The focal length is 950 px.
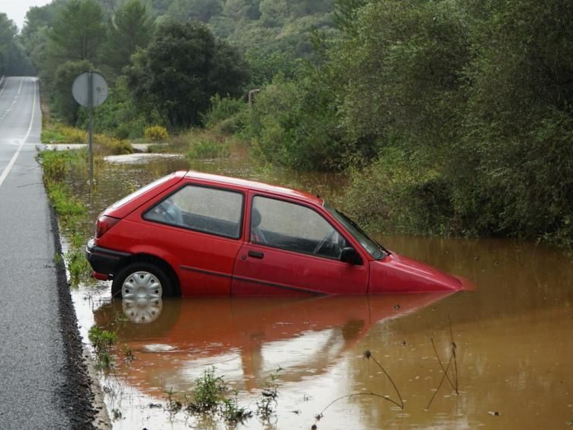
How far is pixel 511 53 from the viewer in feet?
42.6

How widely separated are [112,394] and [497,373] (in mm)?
2863

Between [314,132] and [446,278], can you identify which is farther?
[314,132]

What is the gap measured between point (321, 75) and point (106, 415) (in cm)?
2384

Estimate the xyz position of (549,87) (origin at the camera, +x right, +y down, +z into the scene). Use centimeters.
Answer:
(362, -175, 1310)

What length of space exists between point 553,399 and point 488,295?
14.4 ft

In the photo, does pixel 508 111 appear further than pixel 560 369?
Yes

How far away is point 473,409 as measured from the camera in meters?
6.17

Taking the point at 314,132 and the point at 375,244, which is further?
the point at 314,132

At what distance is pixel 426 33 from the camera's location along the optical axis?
15410mm

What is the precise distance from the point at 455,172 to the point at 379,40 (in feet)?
9.42

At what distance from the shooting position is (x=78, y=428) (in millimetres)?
5413

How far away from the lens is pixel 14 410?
18.7 feet

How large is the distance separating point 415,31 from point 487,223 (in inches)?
134

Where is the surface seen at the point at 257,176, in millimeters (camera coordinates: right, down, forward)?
(-847, -1114, 27814)

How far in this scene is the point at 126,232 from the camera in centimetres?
974

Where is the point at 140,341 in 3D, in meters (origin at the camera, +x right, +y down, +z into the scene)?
(-1.27, 1.10, 8.26)

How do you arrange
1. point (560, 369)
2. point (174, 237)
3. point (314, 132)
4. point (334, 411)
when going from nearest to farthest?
point (334, 411), point (560, 369), point (174, 237), point (314, 132)

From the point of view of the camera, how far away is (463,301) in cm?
1023

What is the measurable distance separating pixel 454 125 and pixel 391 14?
258 centimetres

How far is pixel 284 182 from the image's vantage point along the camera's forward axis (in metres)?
25.0

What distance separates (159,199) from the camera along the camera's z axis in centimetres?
996

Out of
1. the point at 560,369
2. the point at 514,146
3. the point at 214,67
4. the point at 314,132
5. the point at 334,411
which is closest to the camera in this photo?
the point at 334,411
